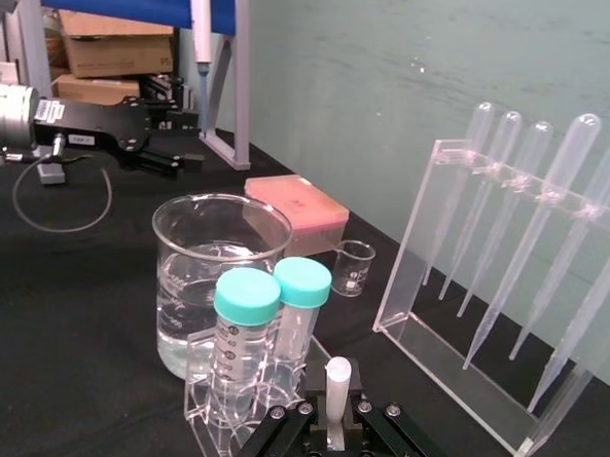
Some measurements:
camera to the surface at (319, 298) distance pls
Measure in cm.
Estimated at 22.6 centimetres.
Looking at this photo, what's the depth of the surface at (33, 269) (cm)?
I'd say 38.0 centimetres.
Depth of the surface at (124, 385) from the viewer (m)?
It's roughly 0.288 metres from the lens.
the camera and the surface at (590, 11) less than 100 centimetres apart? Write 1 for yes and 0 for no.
1
